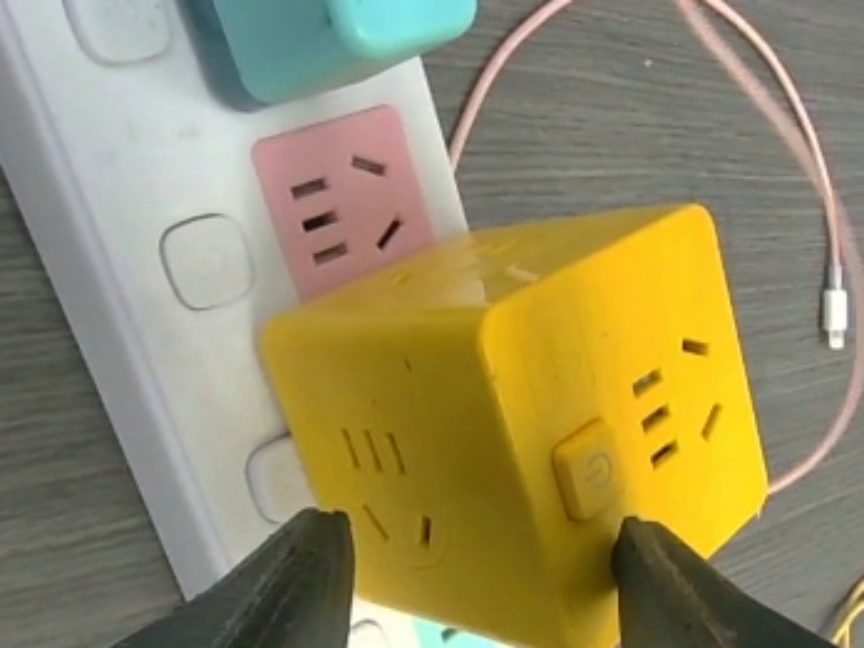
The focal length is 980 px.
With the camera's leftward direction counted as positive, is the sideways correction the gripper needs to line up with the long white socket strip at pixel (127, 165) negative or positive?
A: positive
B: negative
A
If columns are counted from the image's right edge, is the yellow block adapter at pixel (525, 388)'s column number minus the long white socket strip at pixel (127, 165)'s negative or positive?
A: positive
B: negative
B
